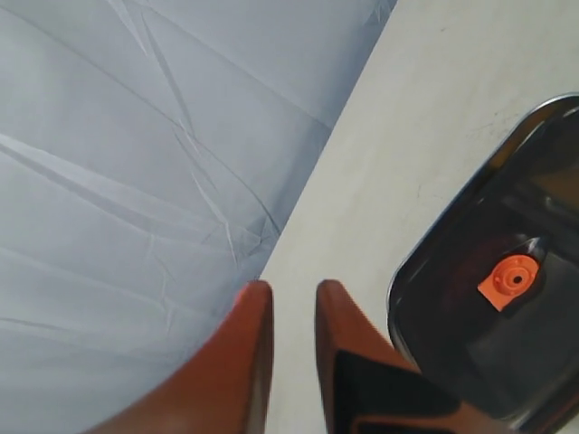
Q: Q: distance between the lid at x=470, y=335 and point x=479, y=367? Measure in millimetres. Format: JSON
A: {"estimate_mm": 23}
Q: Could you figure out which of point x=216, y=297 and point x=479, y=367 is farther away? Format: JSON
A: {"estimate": "point x=216, y=297"}
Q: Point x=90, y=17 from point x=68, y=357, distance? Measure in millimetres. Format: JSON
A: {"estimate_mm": 484}
